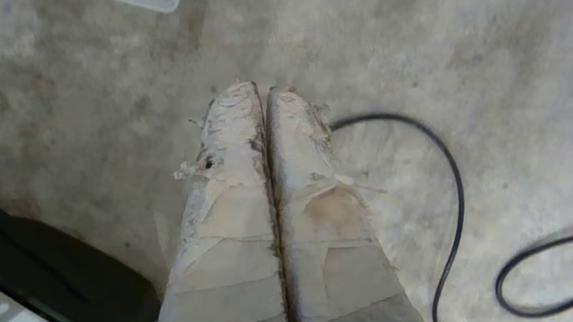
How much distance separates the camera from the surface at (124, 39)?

0.518 metres.

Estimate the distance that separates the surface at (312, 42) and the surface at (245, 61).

0.073 metres.

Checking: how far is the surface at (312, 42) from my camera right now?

0.540 metres.

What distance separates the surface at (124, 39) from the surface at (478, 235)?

0.457 metres.

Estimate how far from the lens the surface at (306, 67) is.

0.547 metres.

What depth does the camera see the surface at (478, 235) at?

0.621 metres.

